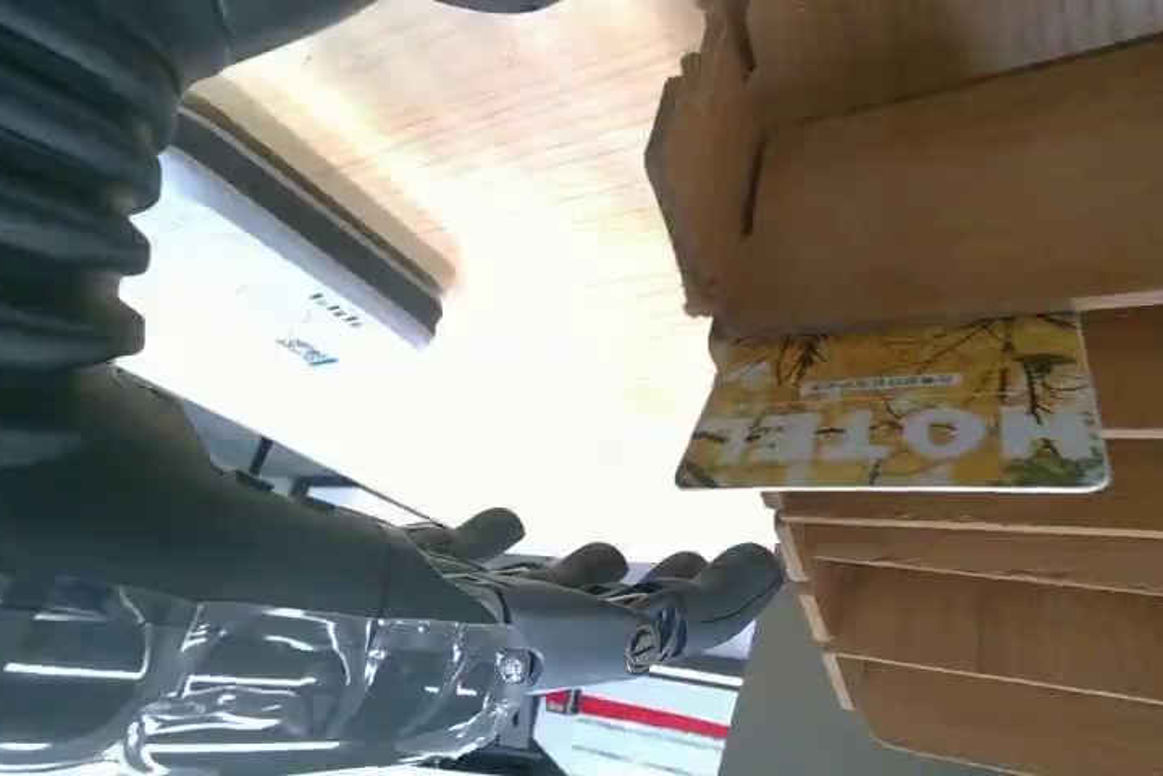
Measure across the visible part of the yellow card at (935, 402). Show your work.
Physical size ≈ 5.4 cm
Opposite edges: (706, 402), (1095, 402)
Size in pixels = 1095 − 706 = 389 px
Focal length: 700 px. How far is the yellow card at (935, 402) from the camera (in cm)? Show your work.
Distance from the camera = focal length × physical size / size in pixels = 700 × 5.4 / 389 = 9.7 cm
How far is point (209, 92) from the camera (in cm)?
22.0
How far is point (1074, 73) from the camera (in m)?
0.120
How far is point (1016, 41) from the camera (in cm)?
12.5
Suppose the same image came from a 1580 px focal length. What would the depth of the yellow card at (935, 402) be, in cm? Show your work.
Distance from the camera = focal length × physical size / size in pixels = 1580 × 5.4 / 389 = 21.9 cm
